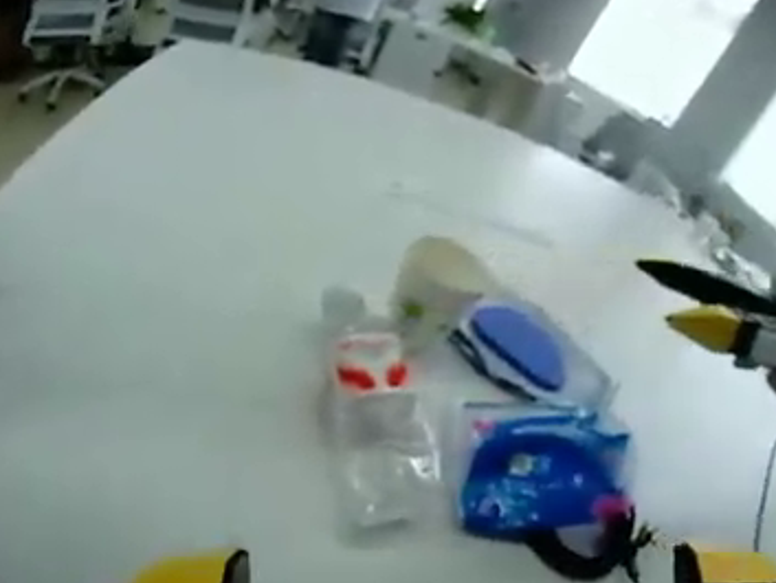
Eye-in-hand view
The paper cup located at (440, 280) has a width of 8.3 centimetres.
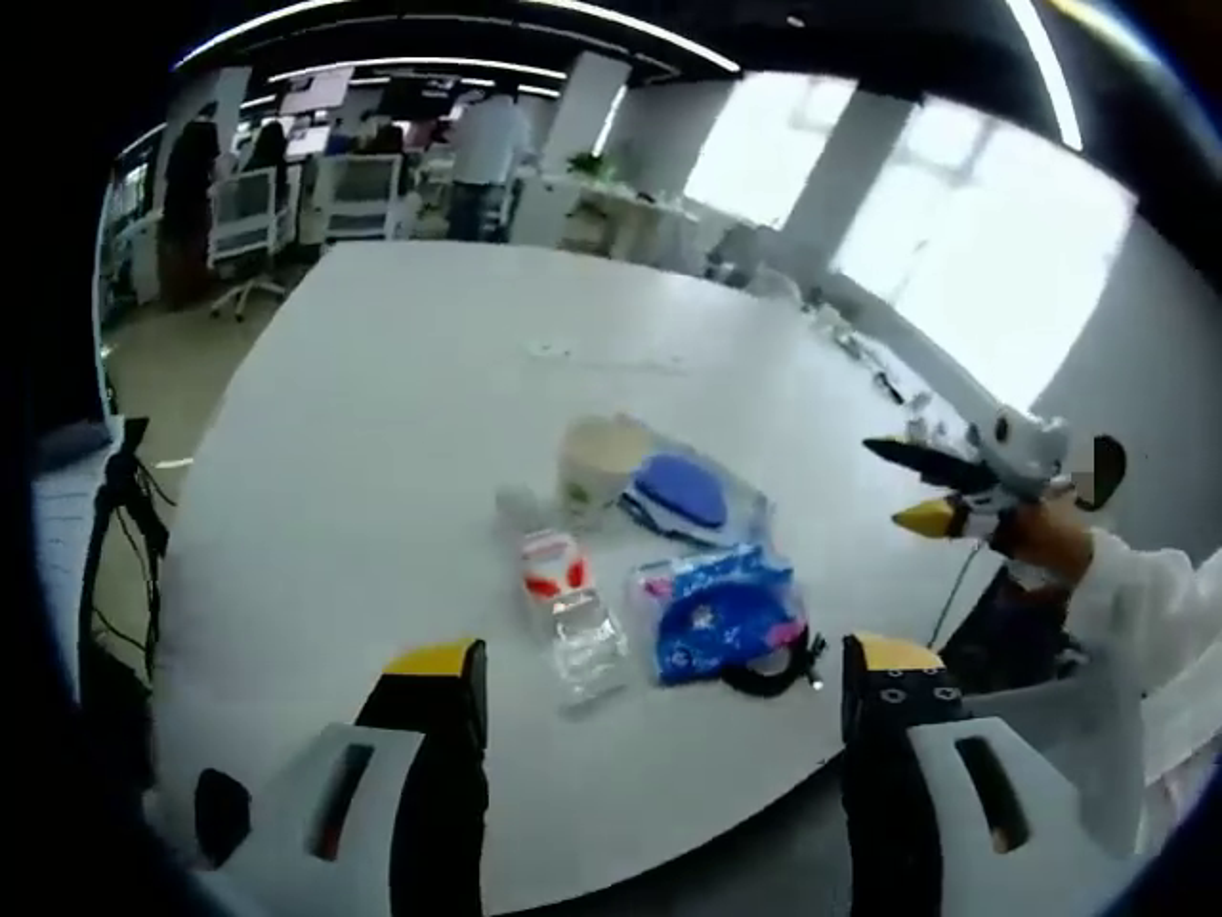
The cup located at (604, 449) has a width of 6.2 centimetres.
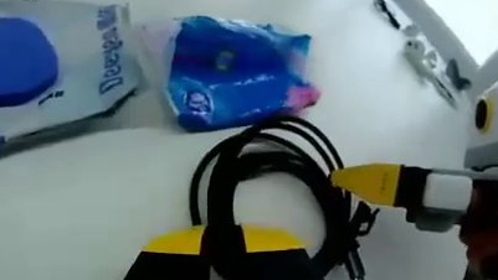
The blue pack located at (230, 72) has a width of 7.3 centimetres.
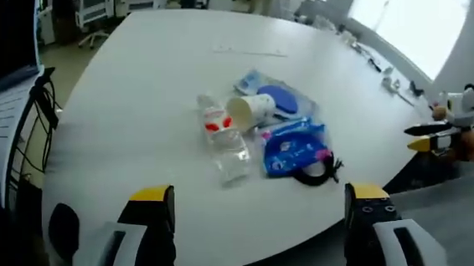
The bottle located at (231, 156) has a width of 5.2 centimetres.
